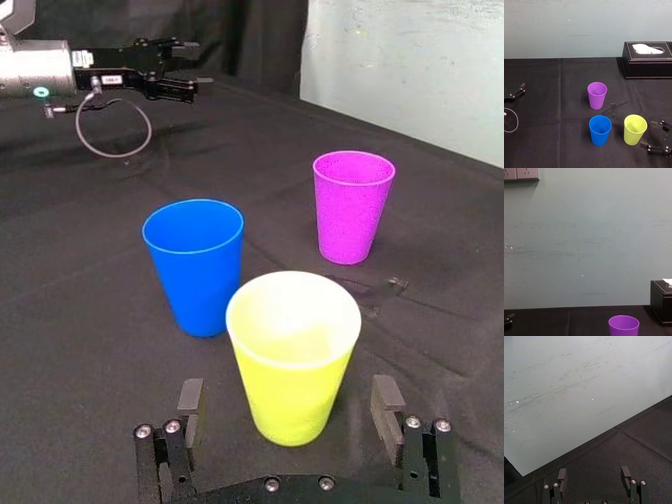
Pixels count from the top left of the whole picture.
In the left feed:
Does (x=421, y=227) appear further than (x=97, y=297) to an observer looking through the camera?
Yes

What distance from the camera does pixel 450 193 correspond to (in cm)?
44.9

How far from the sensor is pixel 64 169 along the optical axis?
53.3cm

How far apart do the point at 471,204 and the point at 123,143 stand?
45.8cm

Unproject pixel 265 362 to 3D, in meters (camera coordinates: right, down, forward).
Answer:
(0.006, 0.046, 0.171)

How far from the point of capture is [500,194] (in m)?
0.44

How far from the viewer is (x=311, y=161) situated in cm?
52.9

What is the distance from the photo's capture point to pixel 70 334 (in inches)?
11.85

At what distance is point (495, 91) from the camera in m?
0.71

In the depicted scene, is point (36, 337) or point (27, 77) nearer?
point (36, 337)

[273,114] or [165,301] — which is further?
[273,114]

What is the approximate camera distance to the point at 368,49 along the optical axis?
2.959ft

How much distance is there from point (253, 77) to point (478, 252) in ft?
2.65

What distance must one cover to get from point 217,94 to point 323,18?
15.77 inches

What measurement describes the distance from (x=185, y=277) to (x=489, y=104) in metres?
0.72

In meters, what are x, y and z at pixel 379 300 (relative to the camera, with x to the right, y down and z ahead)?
(0.099, 0.037, 0.319)

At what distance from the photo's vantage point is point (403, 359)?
27.1 centimetres
